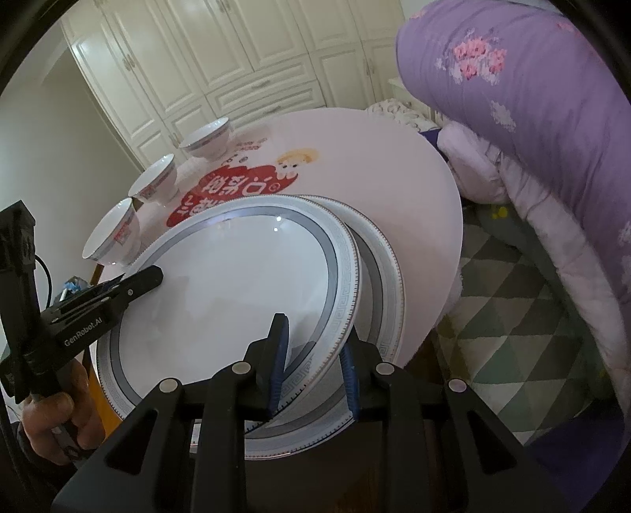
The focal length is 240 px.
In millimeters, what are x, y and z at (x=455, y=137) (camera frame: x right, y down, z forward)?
(295, -249, 387)

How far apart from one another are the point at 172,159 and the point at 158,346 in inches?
13.35

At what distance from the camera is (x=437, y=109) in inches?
15.23

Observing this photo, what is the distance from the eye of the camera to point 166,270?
0.629 feet

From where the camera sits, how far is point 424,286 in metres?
0.16

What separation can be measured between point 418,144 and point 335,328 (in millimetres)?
267

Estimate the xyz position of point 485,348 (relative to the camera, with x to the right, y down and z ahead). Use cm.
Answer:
(33.9, 17.1, 36.2)

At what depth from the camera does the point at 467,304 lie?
0.43 metres

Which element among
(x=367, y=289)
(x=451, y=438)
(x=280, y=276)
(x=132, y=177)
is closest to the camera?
(x=451, y=438)

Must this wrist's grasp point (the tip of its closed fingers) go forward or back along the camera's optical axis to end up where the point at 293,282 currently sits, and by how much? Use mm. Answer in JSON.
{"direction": "forward", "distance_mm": 28}

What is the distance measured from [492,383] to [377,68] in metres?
1.90

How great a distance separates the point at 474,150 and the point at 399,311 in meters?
0.42

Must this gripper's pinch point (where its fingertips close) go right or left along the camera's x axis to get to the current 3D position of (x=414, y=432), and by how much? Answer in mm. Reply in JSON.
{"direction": "right", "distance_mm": 26}

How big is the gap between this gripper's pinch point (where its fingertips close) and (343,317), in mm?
28

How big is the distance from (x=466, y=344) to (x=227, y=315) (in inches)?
17.92

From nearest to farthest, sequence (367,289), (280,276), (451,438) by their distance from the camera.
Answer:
(451,438)
(367,289)
(280,276)

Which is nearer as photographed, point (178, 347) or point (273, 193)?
point (178, 347)

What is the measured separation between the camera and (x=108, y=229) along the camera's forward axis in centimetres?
30.8

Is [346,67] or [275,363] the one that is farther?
[346,67]

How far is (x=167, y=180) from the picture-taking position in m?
0.35

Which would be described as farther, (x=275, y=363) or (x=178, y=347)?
(x=178, y=347)

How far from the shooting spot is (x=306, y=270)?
15.3 centimetres

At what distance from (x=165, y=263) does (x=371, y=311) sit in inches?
7.01

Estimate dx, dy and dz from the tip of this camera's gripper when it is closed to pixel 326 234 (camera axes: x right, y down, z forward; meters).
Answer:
(0.008, -0.052, 0.020)

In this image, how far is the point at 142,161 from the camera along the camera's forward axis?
1577 mm

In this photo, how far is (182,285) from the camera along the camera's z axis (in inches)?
7.40

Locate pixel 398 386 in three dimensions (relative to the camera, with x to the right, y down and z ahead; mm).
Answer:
(28, 40, 66)
